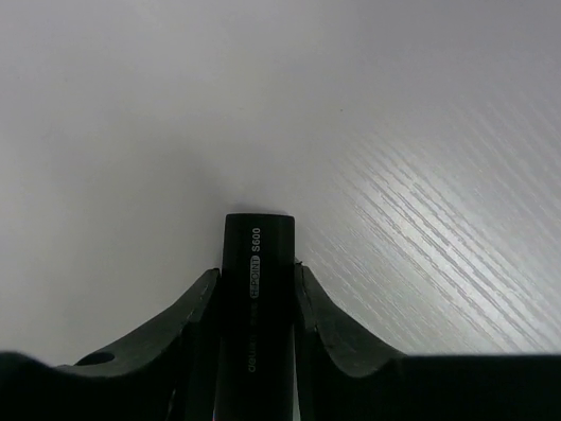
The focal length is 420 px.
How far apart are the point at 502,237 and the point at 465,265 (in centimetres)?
1.6

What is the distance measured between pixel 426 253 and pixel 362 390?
0.374 ft

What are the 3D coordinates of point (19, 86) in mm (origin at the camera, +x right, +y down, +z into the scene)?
(-94, -45, 150)

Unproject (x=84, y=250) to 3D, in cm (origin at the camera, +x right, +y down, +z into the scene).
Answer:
(-7.2, 1.5, 15.1)

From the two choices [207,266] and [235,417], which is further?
[207,266]

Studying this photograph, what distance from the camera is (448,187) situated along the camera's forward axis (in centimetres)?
14.7

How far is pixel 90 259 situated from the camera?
0.496 feet

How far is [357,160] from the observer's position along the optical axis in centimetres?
14.7

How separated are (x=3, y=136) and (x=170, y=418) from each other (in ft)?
0.436

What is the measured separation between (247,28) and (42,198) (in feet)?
0.315

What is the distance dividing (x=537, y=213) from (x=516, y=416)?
13.7cm

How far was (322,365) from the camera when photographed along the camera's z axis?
0.215ft

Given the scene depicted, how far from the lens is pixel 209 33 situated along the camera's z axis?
14.7cm

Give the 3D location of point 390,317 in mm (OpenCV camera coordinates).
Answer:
(39, 38, 149)

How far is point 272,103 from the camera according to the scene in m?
0.148

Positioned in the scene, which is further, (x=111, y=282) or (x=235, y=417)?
(x=111, y=282)

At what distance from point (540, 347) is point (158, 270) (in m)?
0.139

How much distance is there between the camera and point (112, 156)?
0.150 m

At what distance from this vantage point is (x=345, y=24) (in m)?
0.146

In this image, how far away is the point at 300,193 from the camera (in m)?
0.148
